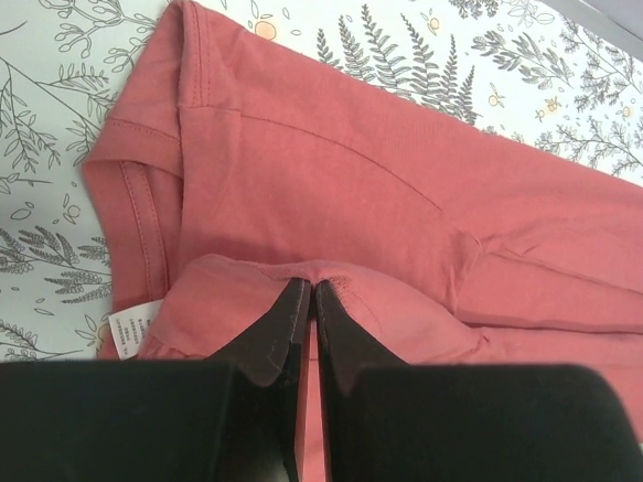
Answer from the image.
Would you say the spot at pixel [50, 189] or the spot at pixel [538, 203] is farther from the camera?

spot at pixel [538, 203]

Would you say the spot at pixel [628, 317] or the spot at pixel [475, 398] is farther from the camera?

spot at pixel [628, 317]

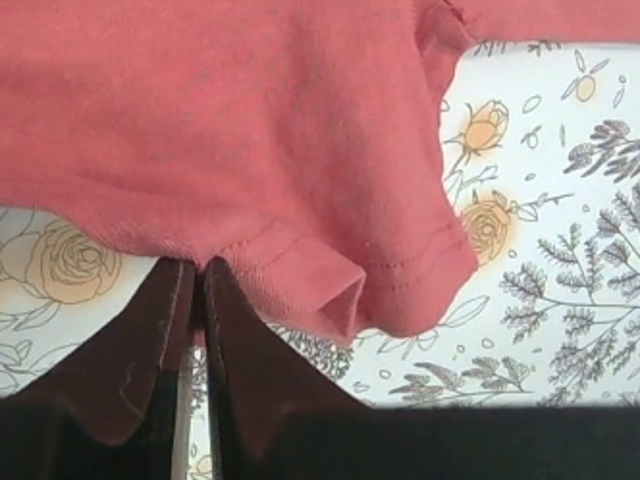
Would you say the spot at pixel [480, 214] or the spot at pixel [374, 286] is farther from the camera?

spot at pixel [480, 214]

